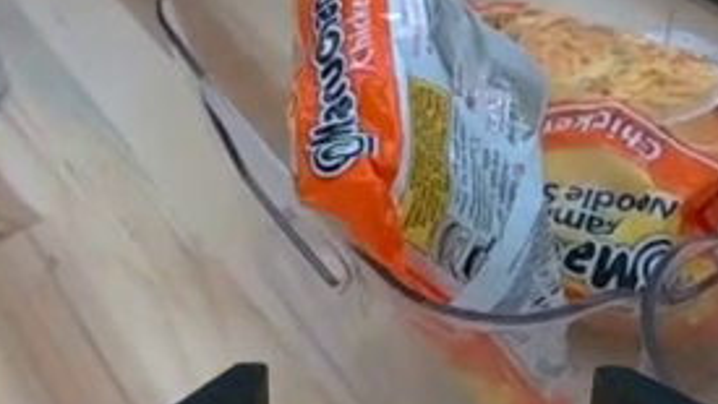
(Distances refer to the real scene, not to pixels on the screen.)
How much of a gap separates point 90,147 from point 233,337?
5.14 inches

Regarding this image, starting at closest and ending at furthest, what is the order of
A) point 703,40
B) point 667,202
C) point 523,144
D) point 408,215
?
point 408,215 < point 523,144 < point 667,202 < point 703,40

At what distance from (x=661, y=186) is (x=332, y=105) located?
130 millimetres

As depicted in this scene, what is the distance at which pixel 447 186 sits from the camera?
6.57 inches

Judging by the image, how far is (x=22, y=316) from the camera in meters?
0.312

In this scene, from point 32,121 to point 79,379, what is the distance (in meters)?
0.152

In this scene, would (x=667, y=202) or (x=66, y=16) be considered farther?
(x=66, y=16)

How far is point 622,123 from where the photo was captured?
27.5 cm

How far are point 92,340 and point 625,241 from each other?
0.185 metres

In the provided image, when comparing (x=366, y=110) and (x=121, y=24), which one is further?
(x=121, y=24)

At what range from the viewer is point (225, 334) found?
299 millimetres

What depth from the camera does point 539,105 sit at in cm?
22.5

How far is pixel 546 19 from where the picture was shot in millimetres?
317

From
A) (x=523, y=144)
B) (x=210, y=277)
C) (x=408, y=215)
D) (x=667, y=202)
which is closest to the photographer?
(x=408, y=215)

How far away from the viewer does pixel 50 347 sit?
301 millimetres

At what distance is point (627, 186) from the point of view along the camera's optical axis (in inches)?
10.28

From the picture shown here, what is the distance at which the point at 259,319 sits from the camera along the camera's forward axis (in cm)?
30.3

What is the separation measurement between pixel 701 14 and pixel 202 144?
243 mm

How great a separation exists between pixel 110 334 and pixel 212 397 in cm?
22.4

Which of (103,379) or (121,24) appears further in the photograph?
(121,24)

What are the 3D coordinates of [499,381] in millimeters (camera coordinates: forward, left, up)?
(227, -38, -49)

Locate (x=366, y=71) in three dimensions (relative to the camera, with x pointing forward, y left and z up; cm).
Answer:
(17.8, -0.2, 2.6)

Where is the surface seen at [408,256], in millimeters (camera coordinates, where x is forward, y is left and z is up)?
(160, -9, -10)
